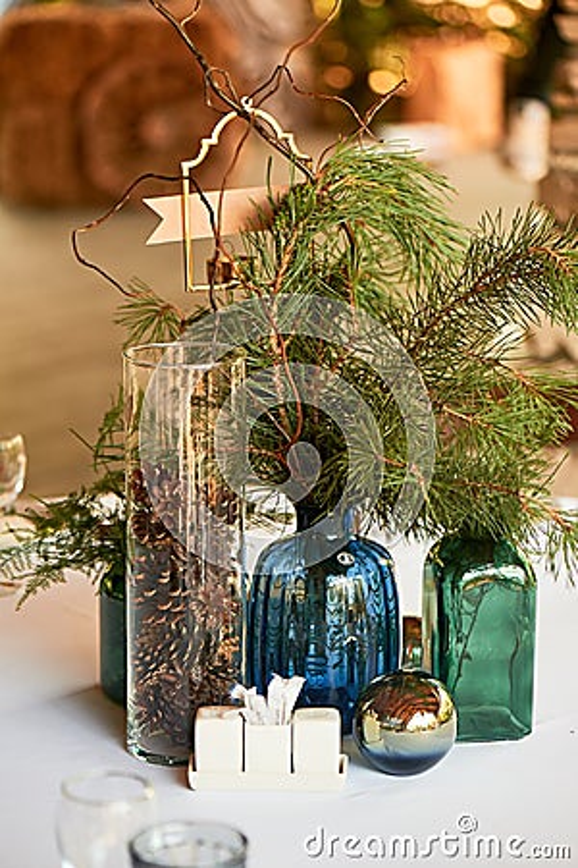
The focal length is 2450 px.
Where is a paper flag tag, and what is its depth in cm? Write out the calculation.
Location: (201, 207)
Endpoints: (149, 236), (286, 189)
Size in pixels = sqrt((286 - 149)^2 + (236 - 189)^2) = 145 px
Actual size ≈ 10.6 cm
Distance from the camera = focal length * actual size / size in pixels = 2450 * 10.6 / 145 = 179.1 cm
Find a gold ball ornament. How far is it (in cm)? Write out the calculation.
Location: (405, 722)
Endpoints: (376, 766), (432, 678)
Size in pixels = sqrt((432 - 376)^2 + (766 - 678)^2) = 104 px
Actual size ≈ 7.5 cm
Distance from the camera = focal length * actual size / size in pixels = 2450 * 7.5 / 104 = 176.7 cm
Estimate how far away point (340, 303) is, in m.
1.791
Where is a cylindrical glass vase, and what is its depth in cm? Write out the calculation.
Location: (180, 544)
Endpoints: (176, 760), (183, 344)
Size in pixels = sqrt((183 - 176)^2 + (760 - 344)^2) = 416 px
Actual size ≈ 29.7 cm
Distance from the camera = focal length * actual size / size in pixels = 2450 * 29.7 / 416 = 174.9 cm
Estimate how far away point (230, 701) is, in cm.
176.6
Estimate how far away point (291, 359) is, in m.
1.793
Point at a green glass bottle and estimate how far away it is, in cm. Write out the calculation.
Location: (482, 633)
Endpoints: (467, 537), (498, 739)
Size in pixels = sqrt((498 - 467)^2 + (739 - 537)^2) = 204 px
Actual size ≈ 15.1 cm
Distance from the camera = focal length * actual size / size in pixels = 2450 * 15.1 / 204 = 181.3 cm
